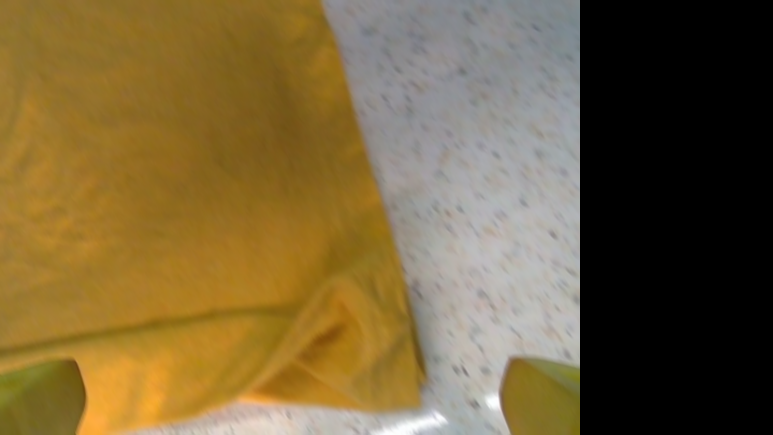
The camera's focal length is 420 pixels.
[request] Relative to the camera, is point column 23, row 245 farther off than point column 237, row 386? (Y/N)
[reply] Y
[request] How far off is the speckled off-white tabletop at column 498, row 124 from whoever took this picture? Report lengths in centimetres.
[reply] 18.1cm
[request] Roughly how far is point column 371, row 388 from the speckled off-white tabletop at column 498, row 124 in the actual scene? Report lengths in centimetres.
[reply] 12.4cm
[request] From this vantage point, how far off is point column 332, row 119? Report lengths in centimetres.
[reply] 19.8cm
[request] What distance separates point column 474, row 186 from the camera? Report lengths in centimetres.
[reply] 18.3cm
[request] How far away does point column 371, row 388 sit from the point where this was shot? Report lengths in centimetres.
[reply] 17.2cm
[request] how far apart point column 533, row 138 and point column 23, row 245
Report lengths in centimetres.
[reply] 26.8cm
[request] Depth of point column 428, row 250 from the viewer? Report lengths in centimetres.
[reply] 18.7cm
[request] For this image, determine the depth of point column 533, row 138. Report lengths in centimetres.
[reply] 17.8cm
